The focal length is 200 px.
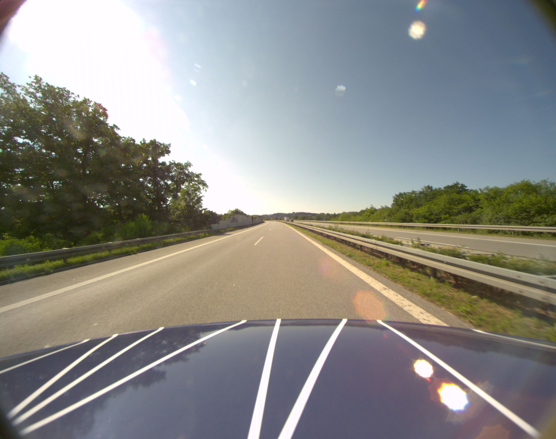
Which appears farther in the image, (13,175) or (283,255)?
(13,175)

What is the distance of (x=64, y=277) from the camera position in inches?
257

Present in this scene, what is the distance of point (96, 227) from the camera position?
30.0m

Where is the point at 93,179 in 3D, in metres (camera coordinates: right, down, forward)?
(-24.39, -5.48, 25.69)

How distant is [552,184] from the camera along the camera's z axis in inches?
612

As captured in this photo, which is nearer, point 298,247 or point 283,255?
point 283,255

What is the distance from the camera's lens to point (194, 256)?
31.3 ft

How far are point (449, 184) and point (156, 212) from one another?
318 ft

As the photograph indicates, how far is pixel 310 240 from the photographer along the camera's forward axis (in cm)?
1489

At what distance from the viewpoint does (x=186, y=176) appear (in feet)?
170

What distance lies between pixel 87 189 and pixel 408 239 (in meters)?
36.0

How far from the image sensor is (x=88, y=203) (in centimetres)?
2984

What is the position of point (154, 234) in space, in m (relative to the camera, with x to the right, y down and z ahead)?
(-10.48, 1.06, 16.44)

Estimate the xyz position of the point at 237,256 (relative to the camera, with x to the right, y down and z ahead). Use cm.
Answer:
(-193, 162, 903)

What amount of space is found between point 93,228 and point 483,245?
3813 cm

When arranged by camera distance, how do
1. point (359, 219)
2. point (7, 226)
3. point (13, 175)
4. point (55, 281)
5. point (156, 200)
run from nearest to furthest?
1. point (55, 281)
2. point (7, 226)
3. point (13, 175)
4. point (156, 200)
5. point (359, 219)

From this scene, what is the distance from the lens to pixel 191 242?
16549mm

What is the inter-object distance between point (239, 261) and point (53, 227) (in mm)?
28504

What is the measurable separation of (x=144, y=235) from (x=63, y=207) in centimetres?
1573

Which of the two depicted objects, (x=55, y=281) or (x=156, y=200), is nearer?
(x=55, y=281)

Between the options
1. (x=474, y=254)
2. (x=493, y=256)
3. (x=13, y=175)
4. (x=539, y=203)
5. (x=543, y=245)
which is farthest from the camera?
(x=13, y=175)

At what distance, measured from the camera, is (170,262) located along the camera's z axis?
27.0 feet

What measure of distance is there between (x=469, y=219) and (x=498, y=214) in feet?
10.5
